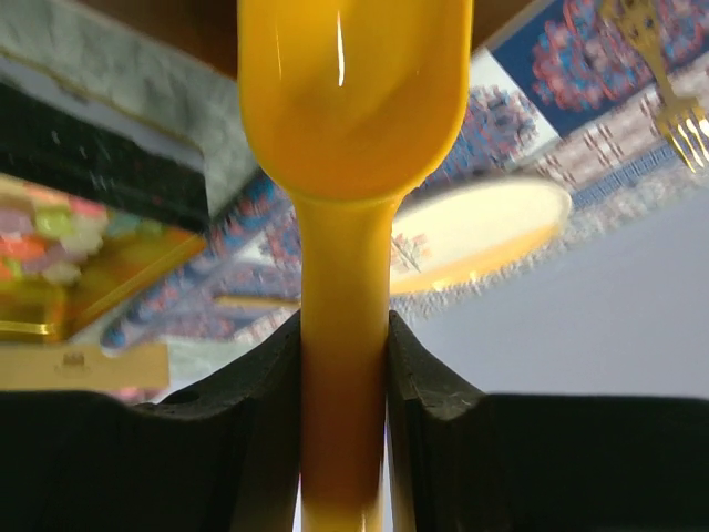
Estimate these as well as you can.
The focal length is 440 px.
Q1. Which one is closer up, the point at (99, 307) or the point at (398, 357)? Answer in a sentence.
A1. The point at (99, 307) and the point at (398, 357) differ in depth, and the closer of them is the point at (398, 357).

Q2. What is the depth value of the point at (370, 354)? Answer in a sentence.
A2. The range from the camera to the point at (370, 354) is 10.9 centimeters.

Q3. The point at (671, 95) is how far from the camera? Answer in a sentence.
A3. From where the picture was taken, the point at (671, 95) is about 28.0 centimeters away.

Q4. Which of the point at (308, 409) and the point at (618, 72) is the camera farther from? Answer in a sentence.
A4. As for the point at (308, 409) and the point at (618, 72), the farther away is the point at (618, 72).

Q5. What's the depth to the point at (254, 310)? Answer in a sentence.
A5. The camera is separated from the point at (254, 310) by 46.2 centimeters.

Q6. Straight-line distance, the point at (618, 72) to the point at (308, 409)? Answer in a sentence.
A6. The point at (308, 409) lies at a distance from the point at (618, 72) of about 26.0 centimeters.

